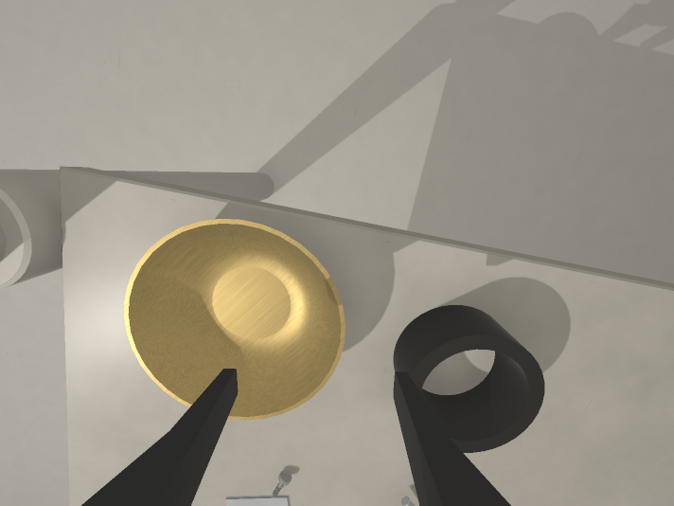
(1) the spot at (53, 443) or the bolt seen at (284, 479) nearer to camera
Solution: the bolt seen at (284, 479)
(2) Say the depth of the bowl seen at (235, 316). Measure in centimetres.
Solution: about 25 cm
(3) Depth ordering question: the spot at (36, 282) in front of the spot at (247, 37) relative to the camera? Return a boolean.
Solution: false
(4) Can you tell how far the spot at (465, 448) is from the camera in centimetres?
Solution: about 23 cm
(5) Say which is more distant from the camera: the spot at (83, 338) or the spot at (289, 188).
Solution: the spot at (289, 188)
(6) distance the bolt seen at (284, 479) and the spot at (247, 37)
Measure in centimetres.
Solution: about 112 cm
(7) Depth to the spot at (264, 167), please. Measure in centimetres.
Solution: about 104 cm
